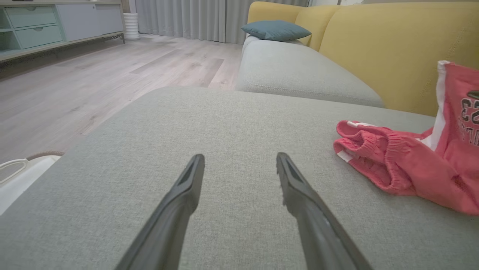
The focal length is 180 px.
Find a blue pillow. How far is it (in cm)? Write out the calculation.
Position in the image: (270, 30)
Endpoints: (244, 30), (308, 30)
Size in pixels = 308 − 244 = 64 px
True size ≈ 58.8 cm
Distance = focal length × true size ÷ size in pixels = 180 × 58.8 ÷ 64 = 165.4 cm
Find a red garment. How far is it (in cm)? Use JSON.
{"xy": [423, 165], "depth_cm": 20.4}
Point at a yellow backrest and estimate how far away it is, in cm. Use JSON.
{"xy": [388, 40], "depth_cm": 73.5}
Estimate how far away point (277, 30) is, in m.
1.532
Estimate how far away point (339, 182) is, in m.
0.234
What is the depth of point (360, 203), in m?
0.214
